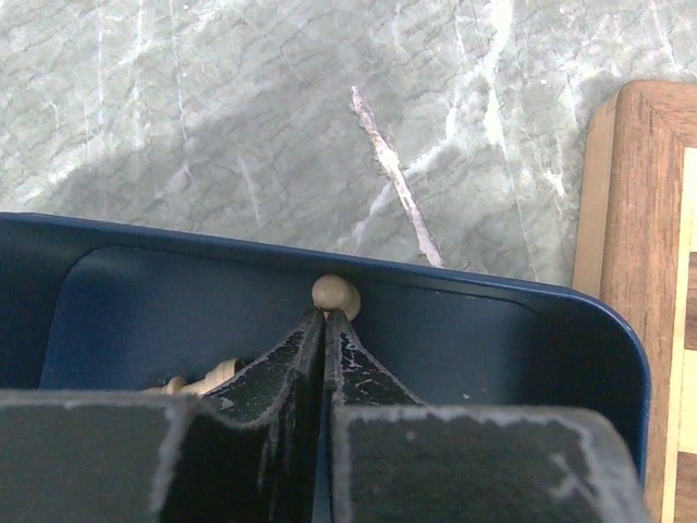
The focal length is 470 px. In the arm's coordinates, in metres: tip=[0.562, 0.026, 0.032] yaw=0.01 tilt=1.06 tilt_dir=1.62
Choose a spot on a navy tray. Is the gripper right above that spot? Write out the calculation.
Navy tray: pixel (62, 304)
Going straight down, the gripper lands at: (332, 322)
Offset right in the picture ≈ -0.102 m
Offset up in the picture ≈ 0.006 m
Picture right, in the arm's axes = (cos(yaw), sin(yaw)) = (cos(0.01), sin(0.01)) = (1.000, 0.010)
Picture up, in the arm's axes = (-sin(yaw), cos(yaw)) = (-0.010, 1.000)
Move = offset right · picture right + offset up · picture up = -0.102 · (1.000, 0.010) + 0.006 · (-0.010, 1.000) = (-0.102, 0.005) m
New position = tip + move = (0.562, 0.026) + (-0.102, 0.005) = (0.460, 0.031) m
Distance to move = √((-0.102)² + 0.005²) = 0.102 m
Lined up (within 0.02 m)? 0.102 ≥ 0.02, so no
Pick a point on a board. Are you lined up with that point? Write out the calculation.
Board: pixel (687, 142)
Going straight down, the gripper lands at: (332, 322)
Offset right in the picture ≈ 0.114 m
Offset up in the picture ≈ 0.055 m
Picture right, in the arm's axes = (cos(yaw), sin(yaw)) = (cos(0.01), sin(0.01)) = (1.000, 0.010)
Picture up, in the arm's axes = (-sin(yaw), cos(yaw)) = (-0.010, 1.000)
Move = offset right · picture right + offset up · picture up = 0.114 · (1.000, 0.010) + 0.055 · (-0.010, 1.000) = (0.113, 0.056) m
New position = tip + move = (0.562, 0.026) + (0.113, 0.056) = (0.675, 0.082) m
Distance to move = √(0.113² + 0.056²) = 0.126 m
Lined up (within 0.02 m)? 0.126 ≥ 0.02, so no
